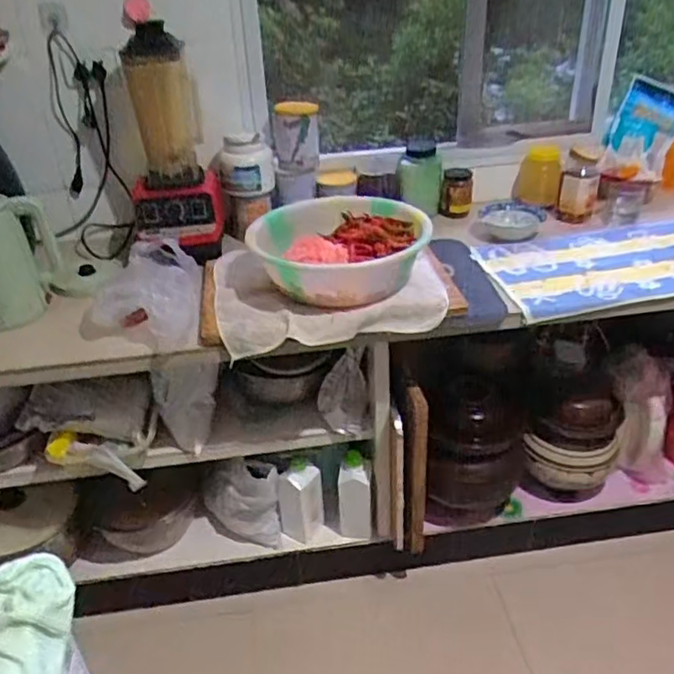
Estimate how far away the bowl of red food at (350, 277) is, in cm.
127.9
